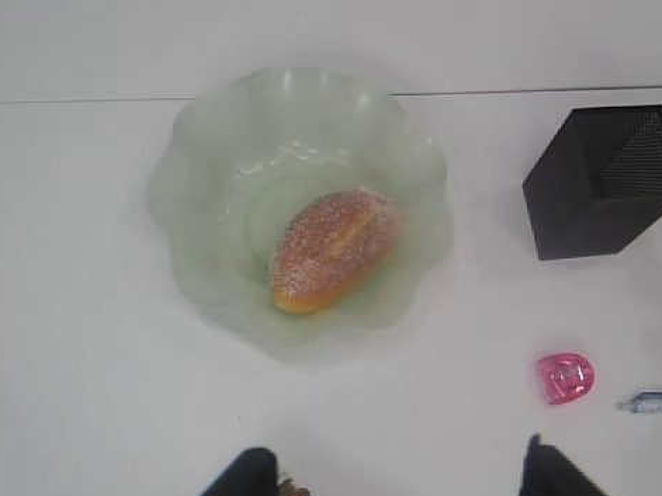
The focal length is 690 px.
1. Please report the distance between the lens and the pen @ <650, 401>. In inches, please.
21.0 inches.
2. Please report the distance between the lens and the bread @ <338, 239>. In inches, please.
18.9 inches.
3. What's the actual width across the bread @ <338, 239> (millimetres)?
65 millimetres.
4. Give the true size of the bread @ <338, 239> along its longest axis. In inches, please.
4.3 inches.
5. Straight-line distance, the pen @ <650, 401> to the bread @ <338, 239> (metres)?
0.269 metres.
